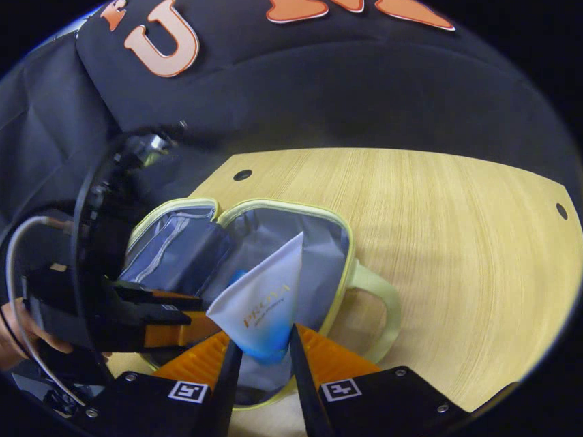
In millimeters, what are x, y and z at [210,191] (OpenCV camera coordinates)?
(-220, -88, 570)

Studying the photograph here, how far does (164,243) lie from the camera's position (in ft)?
1.226

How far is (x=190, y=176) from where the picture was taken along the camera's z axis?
0.725 metres

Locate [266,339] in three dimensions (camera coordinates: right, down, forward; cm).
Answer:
(-1.2, 7.5, 10.4)

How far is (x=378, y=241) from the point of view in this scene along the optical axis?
31.5cm

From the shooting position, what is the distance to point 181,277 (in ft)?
0.847

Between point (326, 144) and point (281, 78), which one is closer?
point (281, 78)

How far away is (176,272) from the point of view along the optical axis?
0.260 m

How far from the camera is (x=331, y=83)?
0.364m

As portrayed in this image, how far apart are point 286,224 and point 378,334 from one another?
219 mm

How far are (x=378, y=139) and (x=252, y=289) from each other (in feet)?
1.600

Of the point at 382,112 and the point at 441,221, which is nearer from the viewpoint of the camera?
the point at 441,221

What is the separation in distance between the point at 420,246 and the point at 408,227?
0.044 metres

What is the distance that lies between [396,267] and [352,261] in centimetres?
9.6

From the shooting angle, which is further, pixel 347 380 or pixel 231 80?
pixel 231 80

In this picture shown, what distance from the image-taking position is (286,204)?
12.34 inches

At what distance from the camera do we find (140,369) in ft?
0.638

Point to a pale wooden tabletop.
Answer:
[457, 253]
